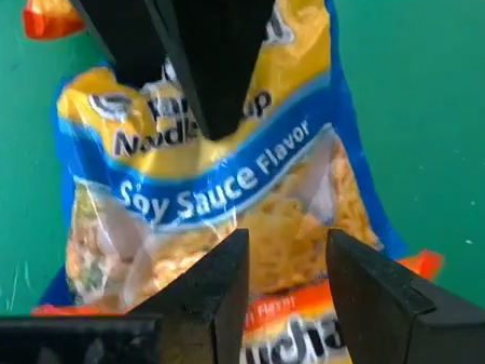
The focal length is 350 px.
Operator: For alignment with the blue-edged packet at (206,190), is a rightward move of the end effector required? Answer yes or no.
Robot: no
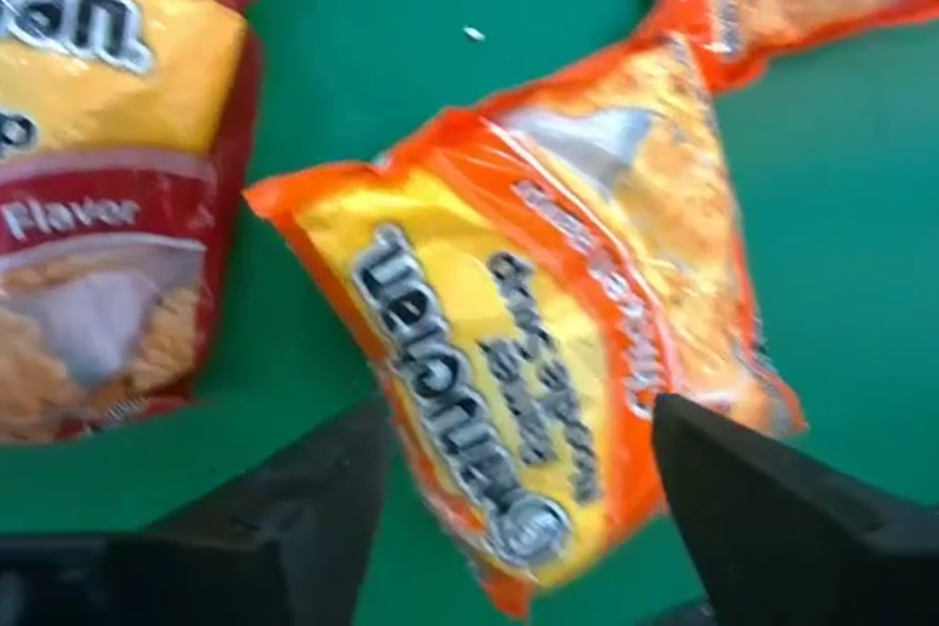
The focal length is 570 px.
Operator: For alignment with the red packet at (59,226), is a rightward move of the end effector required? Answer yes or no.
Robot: no
